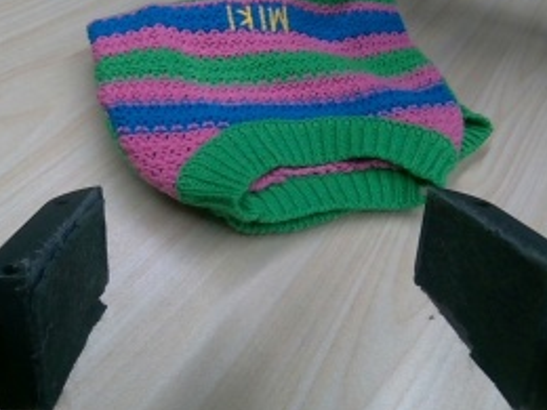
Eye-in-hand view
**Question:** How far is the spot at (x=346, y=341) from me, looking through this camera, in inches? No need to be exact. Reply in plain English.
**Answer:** The spot at (x=346, y=341) has a depth from the camera of 6 in.

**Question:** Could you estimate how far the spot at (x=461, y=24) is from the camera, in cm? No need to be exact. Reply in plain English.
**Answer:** The spot at (x=461, y=24) has a depth from the camera of 32 cm.

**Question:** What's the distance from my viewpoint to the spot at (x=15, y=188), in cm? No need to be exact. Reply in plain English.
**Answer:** The spot at (x=15, y=188) is at a depth of 16 cm.

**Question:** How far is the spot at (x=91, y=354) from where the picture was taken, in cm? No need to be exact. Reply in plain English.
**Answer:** The spot at (x=91, y=354) lies at roughly 14 cm from the camera.

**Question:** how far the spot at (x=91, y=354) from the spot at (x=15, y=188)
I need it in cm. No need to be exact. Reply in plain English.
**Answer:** Going straight from the spot at (x=91, y=354) to the spot at (x=15, y=188) covers 7 cm.

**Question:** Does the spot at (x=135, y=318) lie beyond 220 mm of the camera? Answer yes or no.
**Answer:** no

